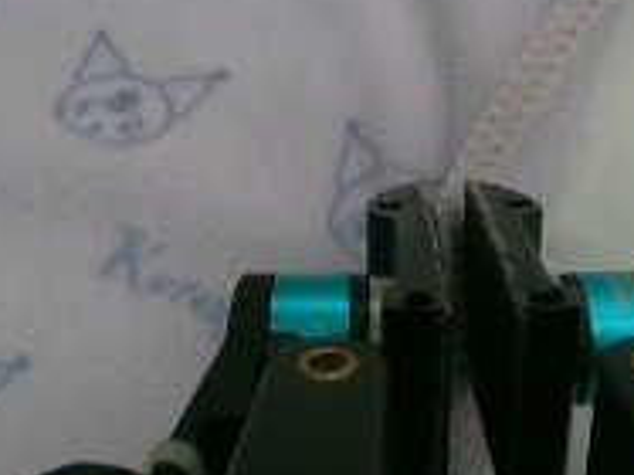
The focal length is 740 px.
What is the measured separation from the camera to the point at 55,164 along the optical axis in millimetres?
134

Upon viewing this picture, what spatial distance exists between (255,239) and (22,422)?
0.045 metres

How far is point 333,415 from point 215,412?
16 mm

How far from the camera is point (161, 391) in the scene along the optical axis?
0.114 meters

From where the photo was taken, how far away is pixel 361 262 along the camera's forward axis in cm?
11.3

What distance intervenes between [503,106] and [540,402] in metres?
0.052

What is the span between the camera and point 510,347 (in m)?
0.076

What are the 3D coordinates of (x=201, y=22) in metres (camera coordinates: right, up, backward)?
(-0.022, 0.041, -0.143)

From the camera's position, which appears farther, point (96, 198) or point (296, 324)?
point (96, 198)

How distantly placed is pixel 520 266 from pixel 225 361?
1.30 inches

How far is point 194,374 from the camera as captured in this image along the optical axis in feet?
0.376

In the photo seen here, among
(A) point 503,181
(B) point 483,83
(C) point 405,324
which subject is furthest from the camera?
(B) point 483,83

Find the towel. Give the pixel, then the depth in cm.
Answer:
(76, 1), 15.0 cm

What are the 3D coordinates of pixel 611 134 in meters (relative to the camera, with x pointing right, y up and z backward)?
(0.049, 0.017, -0.118)

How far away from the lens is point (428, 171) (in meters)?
0.113

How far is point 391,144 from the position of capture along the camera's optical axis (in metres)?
0.126

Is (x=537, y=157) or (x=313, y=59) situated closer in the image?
(x=537, y=157)

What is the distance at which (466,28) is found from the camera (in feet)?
0.435
